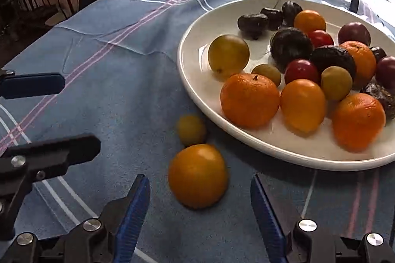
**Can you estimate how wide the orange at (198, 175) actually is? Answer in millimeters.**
37 mm.

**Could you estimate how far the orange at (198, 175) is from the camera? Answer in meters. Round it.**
0.14 m.

